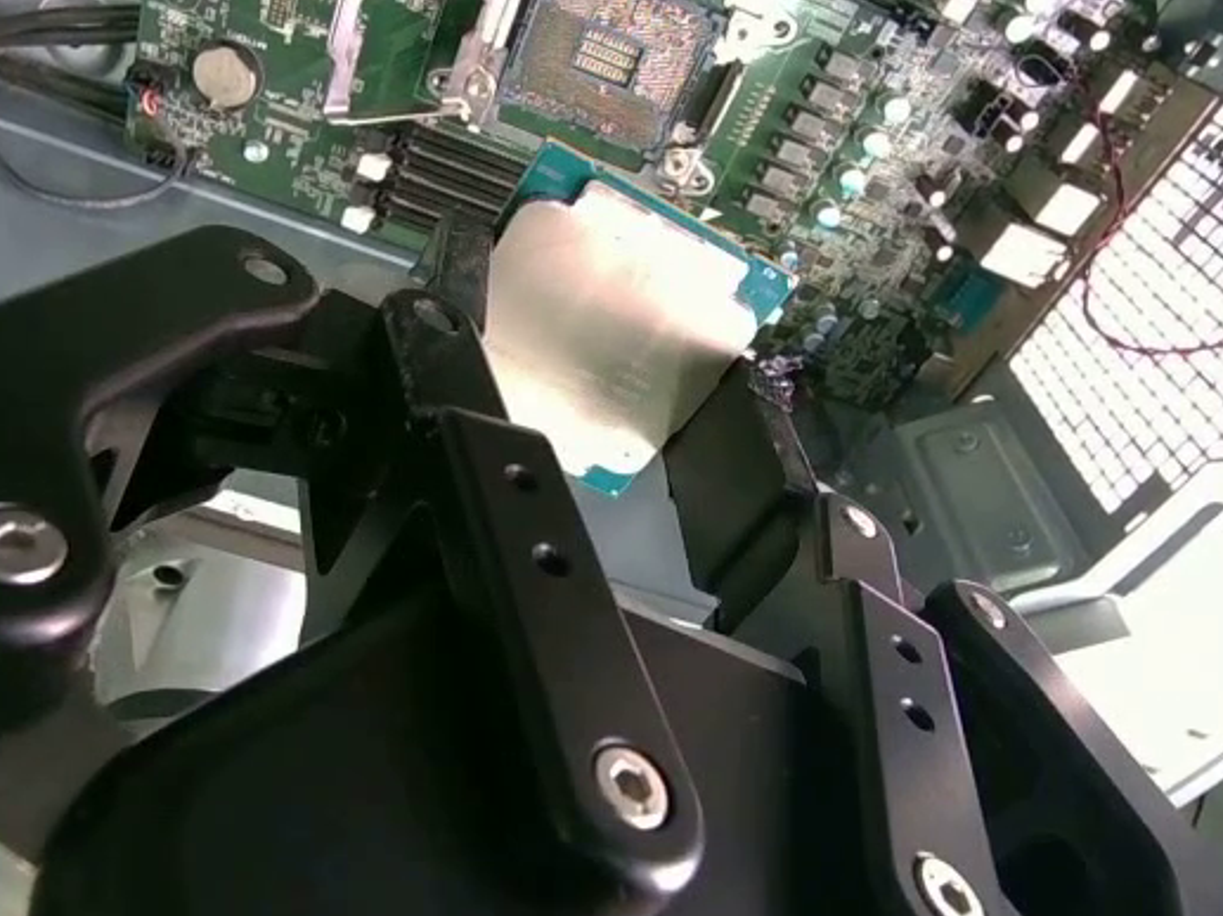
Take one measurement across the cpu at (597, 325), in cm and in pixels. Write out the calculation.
True span ≈ 4.0 cm
Edge pixels: (490, 261), (709, 393)
Span in pixels = √((709 − 490)² + (393 − 261)²) = 256 px
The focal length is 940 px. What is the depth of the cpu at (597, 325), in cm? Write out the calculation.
Distance from the camera = focal length × true span ÷ span in pixels = 940 × 4.0 ÷ 256 = 14.7 cm
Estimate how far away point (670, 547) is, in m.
0.274
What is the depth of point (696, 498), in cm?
14.1
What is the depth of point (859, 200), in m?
0.325
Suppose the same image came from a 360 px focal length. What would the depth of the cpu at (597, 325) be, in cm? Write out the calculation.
Distance from the camera = focal length × true span ÷ span in pixels = 360 × 4.0 ÷ 256 = 5.6 cm
